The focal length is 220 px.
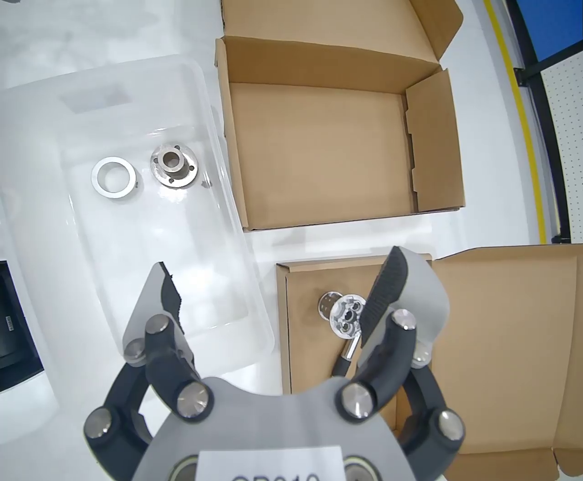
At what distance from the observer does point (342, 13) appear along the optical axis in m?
0.273

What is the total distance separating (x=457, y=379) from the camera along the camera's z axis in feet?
0.957

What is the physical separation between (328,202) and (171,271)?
237 millimetres

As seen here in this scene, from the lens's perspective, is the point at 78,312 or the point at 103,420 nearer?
the point at 103,420

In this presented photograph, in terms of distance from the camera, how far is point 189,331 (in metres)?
0.289

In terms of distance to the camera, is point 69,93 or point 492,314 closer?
point 69,93

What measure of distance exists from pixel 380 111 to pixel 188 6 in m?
0.324

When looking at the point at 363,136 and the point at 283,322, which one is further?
the point at 363,136

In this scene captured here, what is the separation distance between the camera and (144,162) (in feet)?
0.885

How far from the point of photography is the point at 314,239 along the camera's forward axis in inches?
12.65

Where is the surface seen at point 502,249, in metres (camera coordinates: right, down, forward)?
(0.267, 0.014, 0.254)

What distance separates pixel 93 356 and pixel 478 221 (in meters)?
0.843

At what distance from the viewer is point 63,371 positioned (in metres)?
0.248

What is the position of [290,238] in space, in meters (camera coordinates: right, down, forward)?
(0.005, 0.003, 0.313)

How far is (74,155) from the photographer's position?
24.9cm

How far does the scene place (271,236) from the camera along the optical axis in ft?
1.008

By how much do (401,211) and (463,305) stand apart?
162 millimetres

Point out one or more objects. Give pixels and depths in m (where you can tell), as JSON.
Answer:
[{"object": "flanged hub", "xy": [172, 165], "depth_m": 0.266}, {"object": "spoked disc", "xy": [346, 314], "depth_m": 0.276}, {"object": "plain ring", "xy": [113, 178]}]
